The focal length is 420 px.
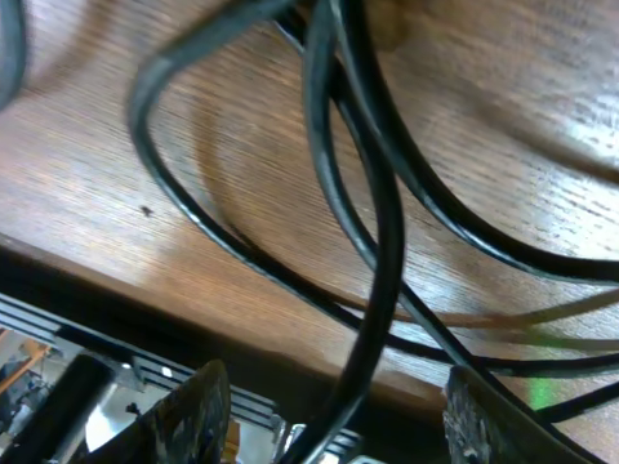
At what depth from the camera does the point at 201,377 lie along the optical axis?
0.278 ft

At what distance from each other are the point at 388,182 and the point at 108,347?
196 mm

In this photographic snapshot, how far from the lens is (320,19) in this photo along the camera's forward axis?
0.080 m

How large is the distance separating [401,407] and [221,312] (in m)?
0.106

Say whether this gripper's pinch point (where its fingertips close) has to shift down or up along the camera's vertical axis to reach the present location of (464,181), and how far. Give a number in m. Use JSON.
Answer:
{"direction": "up", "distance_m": 0.048}

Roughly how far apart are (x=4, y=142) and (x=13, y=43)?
0.178 feet

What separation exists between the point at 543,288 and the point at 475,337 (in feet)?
0.125

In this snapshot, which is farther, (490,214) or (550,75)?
(490,214)

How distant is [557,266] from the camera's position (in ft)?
0.303

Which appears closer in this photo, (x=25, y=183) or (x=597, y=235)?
(x=597, y=235)

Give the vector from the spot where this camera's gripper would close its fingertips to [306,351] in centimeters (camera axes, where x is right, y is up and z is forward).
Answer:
(-0.8, -2.4, 11.1)

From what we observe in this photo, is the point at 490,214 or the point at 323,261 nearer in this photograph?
the point at 490,214

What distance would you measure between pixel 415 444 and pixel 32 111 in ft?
0.716

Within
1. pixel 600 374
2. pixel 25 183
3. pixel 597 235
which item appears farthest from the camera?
pixel 25 183

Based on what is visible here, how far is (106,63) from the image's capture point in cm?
11.6

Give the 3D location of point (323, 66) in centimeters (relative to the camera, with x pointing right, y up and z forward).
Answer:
(0.3, 3.4, 8.6)

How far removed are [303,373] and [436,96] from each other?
0.173 m

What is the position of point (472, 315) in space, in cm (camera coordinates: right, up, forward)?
(5.7, -2.9, 14.3)

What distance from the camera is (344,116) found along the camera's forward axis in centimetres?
9.3

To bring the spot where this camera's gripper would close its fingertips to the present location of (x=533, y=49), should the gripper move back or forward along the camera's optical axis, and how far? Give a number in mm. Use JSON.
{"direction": "back", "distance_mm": 18}

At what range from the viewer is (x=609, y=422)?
0.164 meters

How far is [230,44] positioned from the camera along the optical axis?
0.099 m

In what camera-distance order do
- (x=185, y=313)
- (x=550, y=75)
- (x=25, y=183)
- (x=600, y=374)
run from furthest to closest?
(x=185, y=313) > (x=25, y=183) > (x=600, y=374) > (x=550, y=75)

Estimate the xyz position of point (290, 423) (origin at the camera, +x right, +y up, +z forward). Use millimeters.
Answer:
(-9, -98, 215)

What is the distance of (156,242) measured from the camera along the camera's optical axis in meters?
0.176

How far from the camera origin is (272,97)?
0.106m

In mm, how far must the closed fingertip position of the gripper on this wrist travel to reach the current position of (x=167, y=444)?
41
